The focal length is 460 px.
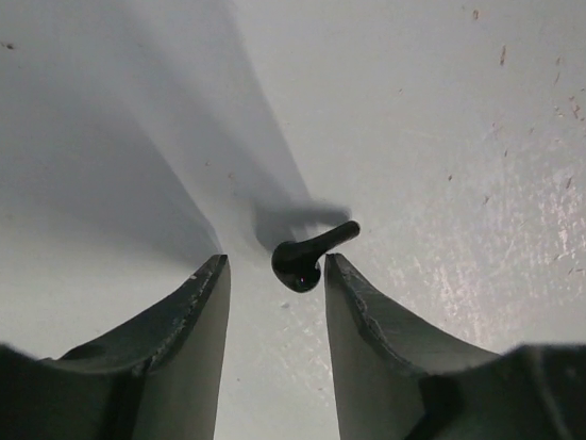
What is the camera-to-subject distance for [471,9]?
0.136m

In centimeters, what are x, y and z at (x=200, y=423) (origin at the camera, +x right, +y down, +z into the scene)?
(-2.0, 4.3, 9.6)

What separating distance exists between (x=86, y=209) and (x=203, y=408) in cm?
6.8

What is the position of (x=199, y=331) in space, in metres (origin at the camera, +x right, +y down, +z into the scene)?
(-0.019, 0.023, 0.094)

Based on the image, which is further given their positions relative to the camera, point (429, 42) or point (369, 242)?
point (369, 242)

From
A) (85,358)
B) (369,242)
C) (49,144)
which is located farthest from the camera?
(369,242)

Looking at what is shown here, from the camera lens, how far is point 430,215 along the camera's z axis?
16.6 cm

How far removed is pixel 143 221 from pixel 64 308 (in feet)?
0.130

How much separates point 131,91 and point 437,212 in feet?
0.362

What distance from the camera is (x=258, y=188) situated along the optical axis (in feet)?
0.470

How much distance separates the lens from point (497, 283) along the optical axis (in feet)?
0.626

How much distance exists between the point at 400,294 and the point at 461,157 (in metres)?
0.057

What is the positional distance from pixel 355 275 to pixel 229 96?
0.199ft

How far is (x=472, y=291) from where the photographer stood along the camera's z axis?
7.45 inches

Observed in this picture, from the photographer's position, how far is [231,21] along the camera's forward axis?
120 mm

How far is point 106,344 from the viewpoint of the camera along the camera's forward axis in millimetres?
78

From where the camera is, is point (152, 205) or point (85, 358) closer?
point (85, 358)

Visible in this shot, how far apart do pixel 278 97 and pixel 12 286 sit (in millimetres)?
98

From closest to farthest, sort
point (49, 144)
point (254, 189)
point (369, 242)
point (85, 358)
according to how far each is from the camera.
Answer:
point (85, 358), point (49, 144), point (254, 189), point (369, 242)

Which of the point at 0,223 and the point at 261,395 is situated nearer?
the point at 0,223

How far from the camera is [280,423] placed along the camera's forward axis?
19.4 centimetres

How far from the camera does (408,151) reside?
0.152 meters

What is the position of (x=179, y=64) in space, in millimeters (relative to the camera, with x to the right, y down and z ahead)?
(-31, -42, 121)
